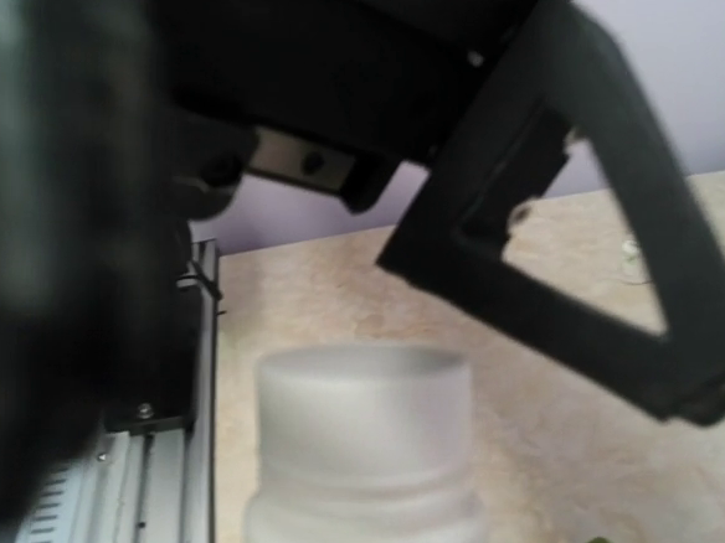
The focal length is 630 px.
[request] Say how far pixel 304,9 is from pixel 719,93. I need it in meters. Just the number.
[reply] 0.845
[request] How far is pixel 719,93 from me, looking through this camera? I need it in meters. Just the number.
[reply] 0.765
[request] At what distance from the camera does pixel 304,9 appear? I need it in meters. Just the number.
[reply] 0.101
